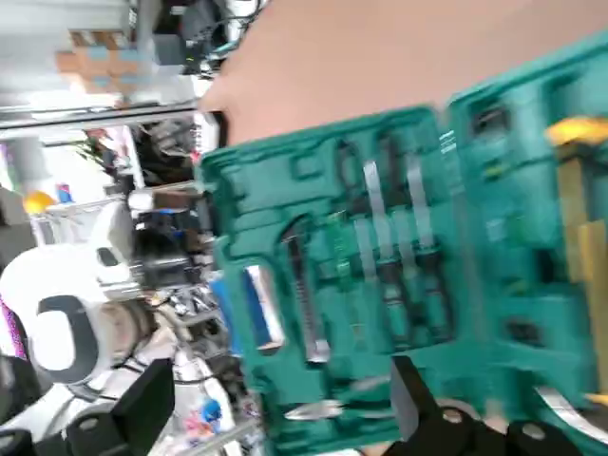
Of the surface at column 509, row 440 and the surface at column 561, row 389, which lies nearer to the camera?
the surface at column 509, row 440
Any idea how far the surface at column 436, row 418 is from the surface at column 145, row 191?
39.2 cm
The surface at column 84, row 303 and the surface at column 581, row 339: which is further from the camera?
the surface at column 84, row 303
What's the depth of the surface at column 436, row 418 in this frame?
9.6 cm
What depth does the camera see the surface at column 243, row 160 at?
32.7 cm
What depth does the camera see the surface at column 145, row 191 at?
41.1 cm
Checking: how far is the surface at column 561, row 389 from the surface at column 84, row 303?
47.4 cm
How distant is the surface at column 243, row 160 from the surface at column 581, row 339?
30.5 cm
